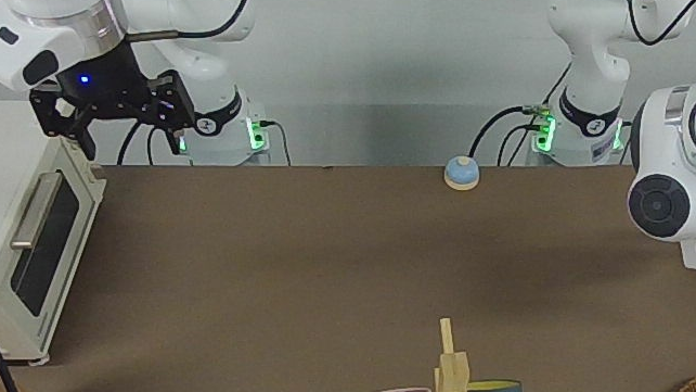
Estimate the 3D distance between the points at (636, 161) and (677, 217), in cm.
10.1
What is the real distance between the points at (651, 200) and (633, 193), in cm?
2.3
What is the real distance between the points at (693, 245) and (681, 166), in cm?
16.1
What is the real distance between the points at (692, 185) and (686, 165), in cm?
3.5
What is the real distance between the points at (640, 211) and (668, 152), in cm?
7.0
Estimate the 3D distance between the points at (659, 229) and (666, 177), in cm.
5.9
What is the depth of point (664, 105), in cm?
75.3
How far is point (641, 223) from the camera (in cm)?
75.7
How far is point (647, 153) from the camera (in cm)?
75.5
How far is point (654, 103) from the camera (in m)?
0.764
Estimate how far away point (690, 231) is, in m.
0.740
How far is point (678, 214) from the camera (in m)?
0.723
